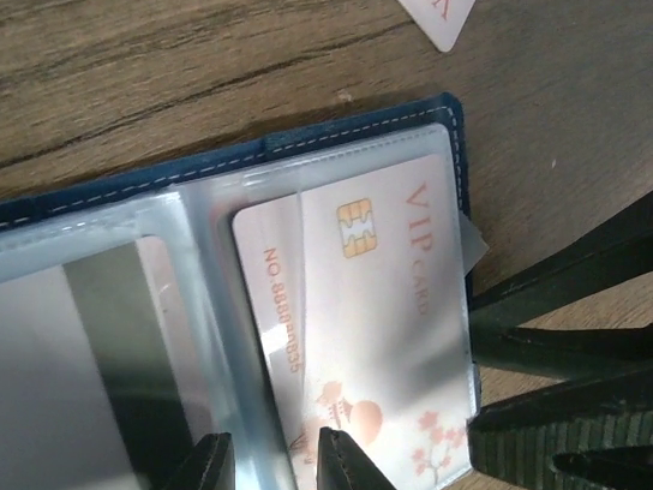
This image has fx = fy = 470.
Which way, left or right, should the card holder near column 102, row 291 be dragged across the image to reach the white VIP card near column 387, row 377?
a. left
b. right
b. right
Using the white VIP card near column 387, row 377 as the origin, is the card holder near column 102, row 291 up or down along the image's vertical axis?
a. down
b. up
b. up
